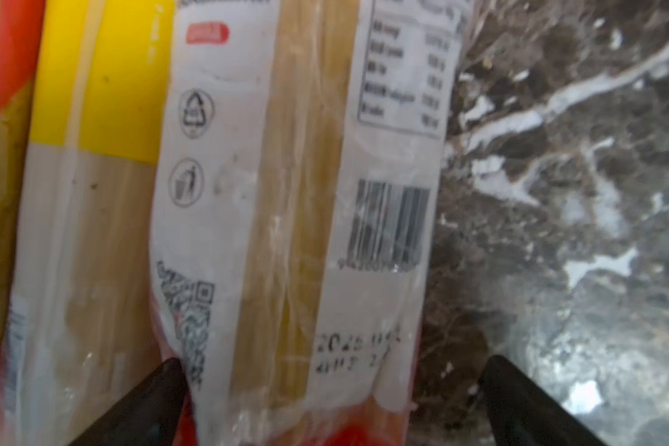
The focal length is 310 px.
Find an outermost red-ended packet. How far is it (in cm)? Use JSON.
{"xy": [295, 218], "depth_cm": 6.8}
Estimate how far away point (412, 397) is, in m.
0.101
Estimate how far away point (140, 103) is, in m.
0.083
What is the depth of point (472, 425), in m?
0.097
